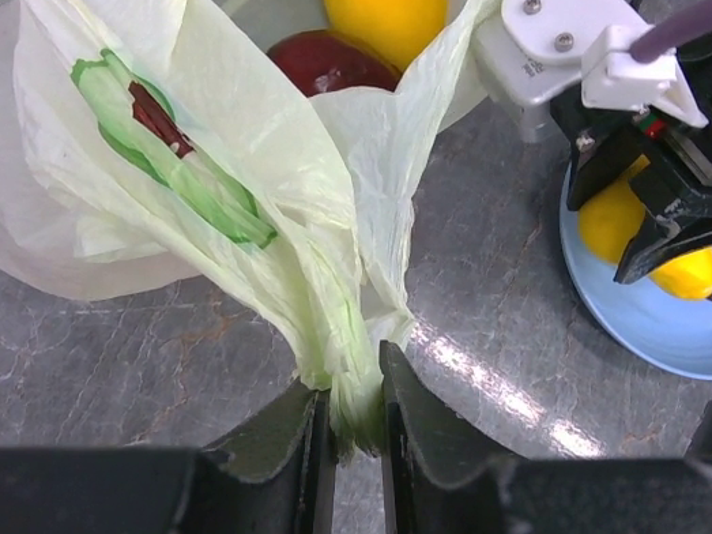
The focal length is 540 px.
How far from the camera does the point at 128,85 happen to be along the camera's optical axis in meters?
0.14

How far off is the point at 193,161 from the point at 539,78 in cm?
11.4

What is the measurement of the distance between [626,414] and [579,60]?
0.26 metres

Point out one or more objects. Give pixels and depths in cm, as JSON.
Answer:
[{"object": "dark red fruit", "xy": [331, 63], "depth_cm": 30.4}, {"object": "orange-yellow fruit", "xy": [384, 7], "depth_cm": 31.6}, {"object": "thin pale yellow-green plastic bag", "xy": [195, 151], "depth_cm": 14.0}]

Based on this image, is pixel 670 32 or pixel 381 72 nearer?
pixel 670 32

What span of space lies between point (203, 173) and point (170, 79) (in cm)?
3.7

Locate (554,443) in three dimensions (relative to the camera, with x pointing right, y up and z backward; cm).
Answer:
(12.8, -11.3, -33.5)

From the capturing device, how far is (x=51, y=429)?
11.77 inches

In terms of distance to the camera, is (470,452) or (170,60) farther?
(170,60)

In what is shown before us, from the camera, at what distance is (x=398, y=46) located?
1.052 ft

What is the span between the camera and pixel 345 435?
12.9cm

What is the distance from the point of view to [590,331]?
354mm

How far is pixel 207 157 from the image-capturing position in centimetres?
14.0

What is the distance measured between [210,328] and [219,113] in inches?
7.57

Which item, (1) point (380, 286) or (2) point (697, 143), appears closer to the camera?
(1) point (380, 286)

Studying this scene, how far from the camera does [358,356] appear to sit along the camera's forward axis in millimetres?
133

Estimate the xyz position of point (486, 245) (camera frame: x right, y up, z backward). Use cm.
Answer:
(8.7, 1.4, -35.7)

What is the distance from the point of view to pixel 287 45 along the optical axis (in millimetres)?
314
